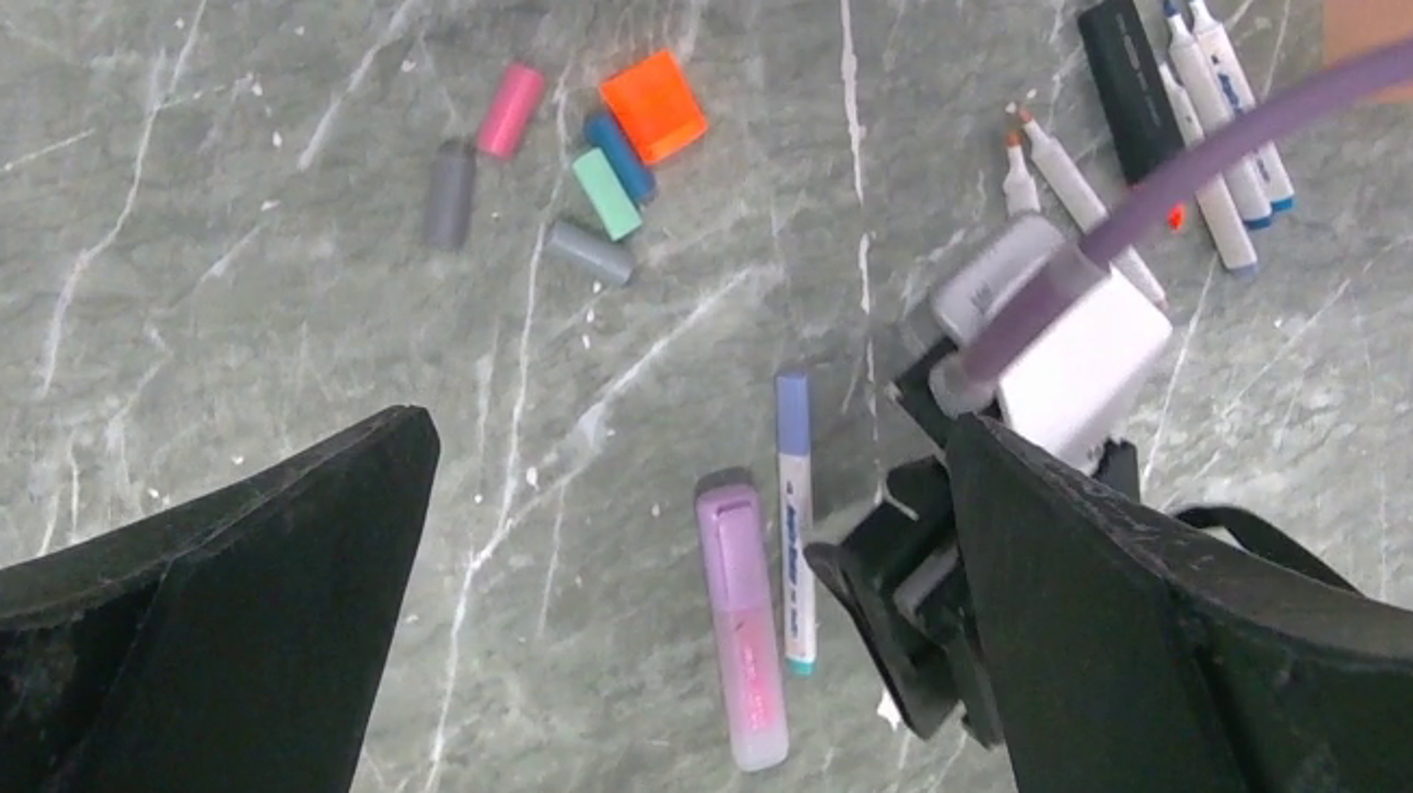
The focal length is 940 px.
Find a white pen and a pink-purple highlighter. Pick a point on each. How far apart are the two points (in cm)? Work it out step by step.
White pen: at (1052, 159), depth ≈ 37.7 cm
Pink-purple highlighter: at (727, 505), depth ≈ 34.5 cm
Offset in the image plane ≈ 18.7 cm
Depth offset = 37.7 − 34.5 = 3.2 cm
Distance = √(offset in the image plane² + depth offset²) = √(18.7² + 3.2²) = 19.0 cm
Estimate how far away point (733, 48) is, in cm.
33.3
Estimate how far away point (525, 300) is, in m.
0.325
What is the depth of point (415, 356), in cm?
31.6
